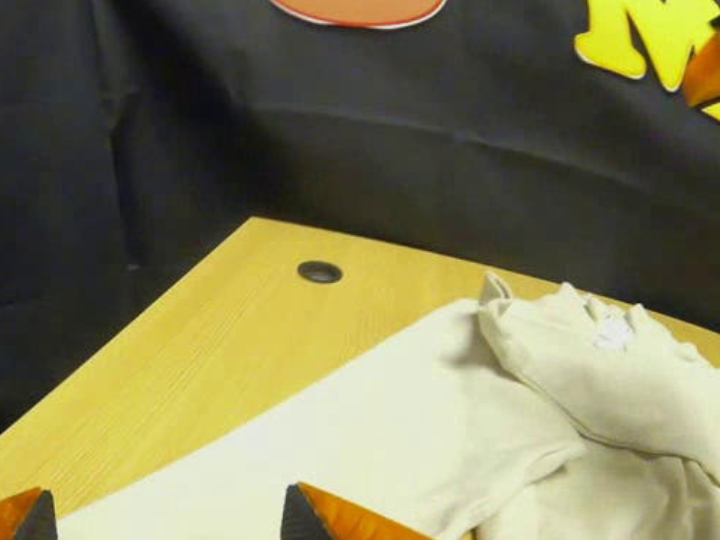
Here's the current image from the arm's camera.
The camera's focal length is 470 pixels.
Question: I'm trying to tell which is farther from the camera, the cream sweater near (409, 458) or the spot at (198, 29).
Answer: The spot at (198, 29).

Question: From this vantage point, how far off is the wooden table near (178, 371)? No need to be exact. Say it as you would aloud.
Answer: Thirty-three centimetres.

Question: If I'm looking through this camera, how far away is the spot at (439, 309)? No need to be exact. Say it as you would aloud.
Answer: Forty-seven centimetres.

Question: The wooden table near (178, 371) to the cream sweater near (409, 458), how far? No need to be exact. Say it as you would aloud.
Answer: Nineteen centimetres.

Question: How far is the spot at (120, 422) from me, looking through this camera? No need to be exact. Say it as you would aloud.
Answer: Twenty-six centimetres.

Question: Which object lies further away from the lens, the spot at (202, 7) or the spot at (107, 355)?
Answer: The spot at (202, 7).

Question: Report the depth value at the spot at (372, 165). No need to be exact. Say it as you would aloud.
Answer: Sixty-two centimetres.

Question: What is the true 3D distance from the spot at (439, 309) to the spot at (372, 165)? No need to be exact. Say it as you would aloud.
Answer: Twenty-six centimetres.

